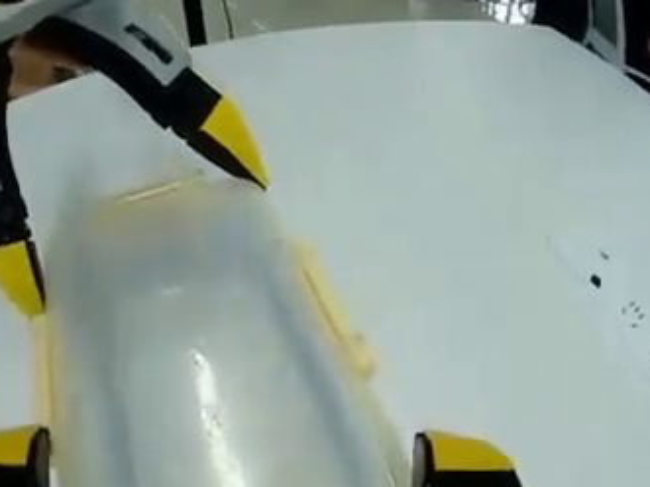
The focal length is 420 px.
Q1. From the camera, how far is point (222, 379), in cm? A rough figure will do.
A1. The camera is separated from point (222, 379) by 18 cm.

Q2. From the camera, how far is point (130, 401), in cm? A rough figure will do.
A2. The camera is separated from point (130, 401) by 16 cm.

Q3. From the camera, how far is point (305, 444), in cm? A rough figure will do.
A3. The camera is separated from point (305, 444) by 16 cm.

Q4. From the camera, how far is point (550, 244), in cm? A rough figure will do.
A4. The camera is separated from point (550, 244) by 29 cm.

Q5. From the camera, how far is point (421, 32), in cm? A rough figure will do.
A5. The camera is separated from point (421, 32) by 60 cm.

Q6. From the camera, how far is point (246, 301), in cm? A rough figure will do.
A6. The camera is separated from point (246, 301) by 21 cm.

